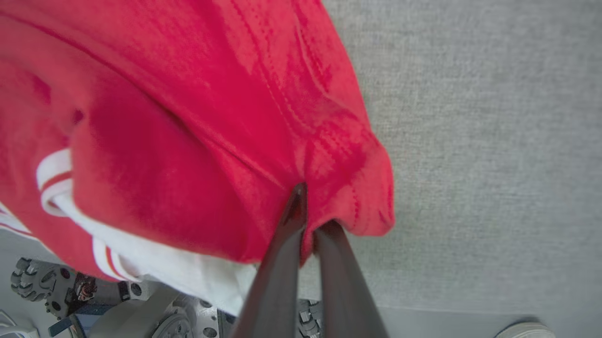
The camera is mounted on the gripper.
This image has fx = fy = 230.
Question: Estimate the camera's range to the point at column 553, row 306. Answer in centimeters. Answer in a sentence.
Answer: The range from the camera to the point at column 553, row 306 is 12.7 centimeters.

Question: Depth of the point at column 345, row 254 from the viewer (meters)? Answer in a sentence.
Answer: The point at column 345, row 254 is at a depth of 0.069 meters.

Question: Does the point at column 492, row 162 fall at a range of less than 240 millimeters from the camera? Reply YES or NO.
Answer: YES

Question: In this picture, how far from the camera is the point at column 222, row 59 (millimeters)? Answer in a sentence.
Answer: The point at column 222, row 59 lies at roughly 94 millimeters from the camera.

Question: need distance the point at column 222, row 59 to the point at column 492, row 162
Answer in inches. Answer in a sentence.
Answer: distance from the point at column 222, row 59 to the point at column 492, row 162 is roughly 5.0 inches

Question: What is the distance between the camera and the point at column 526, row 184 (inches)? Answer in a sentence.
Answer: From the lens, the point at column 526, row 184 is about 4.1 inches away.

